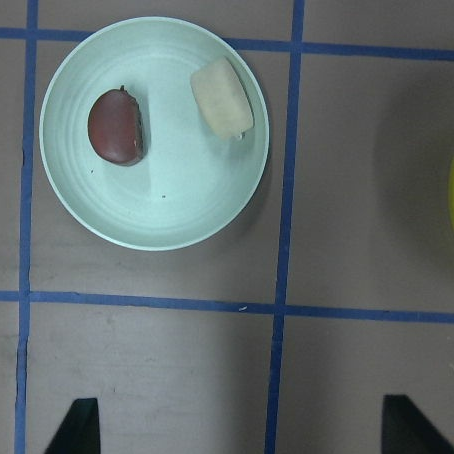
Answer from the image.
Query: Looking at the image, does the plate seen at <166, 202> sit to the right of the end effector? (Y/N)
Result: N
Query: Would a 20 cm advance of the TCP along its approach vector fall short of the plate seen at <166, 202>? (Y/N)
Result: Y
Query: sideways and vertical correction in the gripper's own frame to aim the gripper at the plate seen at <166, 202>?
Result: left by 4.5 cm; up by 6.5 cm
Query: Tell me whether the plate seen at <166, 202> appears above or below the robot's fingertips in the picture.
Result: above
